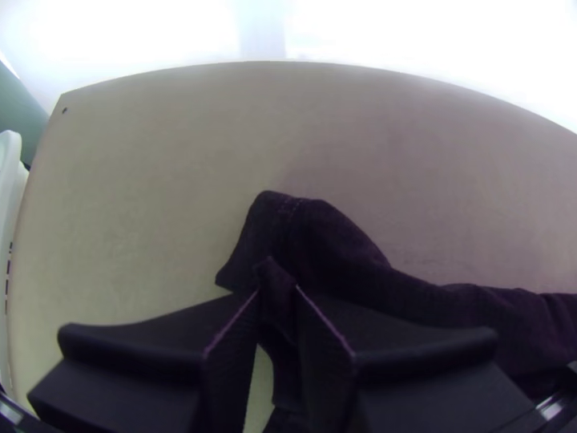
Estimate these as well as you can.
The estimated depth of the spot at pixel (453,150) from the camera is 17 cm.
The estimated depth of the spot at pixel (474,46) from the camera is 32 cm.
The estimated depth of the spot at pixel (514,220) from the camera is 15 cm.
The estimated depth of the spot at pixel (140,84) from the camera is 19 cm.
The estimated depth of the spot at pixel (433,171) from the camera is 16 cm.
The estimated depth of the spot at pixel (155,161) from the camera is 17 cm.
